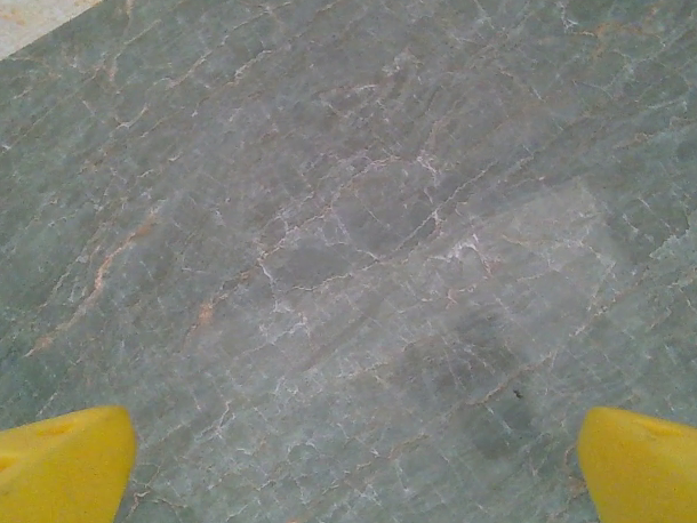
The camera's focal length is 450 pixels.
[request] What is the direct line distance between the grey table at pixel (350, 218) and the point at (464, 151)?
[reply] approximately 9.7 cm
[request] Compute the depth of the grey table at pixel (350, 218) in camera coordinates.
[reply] approximately 33.9 cm
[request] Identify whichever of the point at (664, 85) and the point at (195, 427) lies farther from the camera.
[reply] the point at (195, 427)
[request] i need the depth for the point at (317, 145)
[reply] approximately 35.6 cm
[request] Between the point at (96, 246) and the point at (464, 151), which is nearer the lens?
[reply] the point at (464, 151)
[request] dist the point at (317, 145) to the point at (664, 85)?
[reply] approximately 24.6 cm
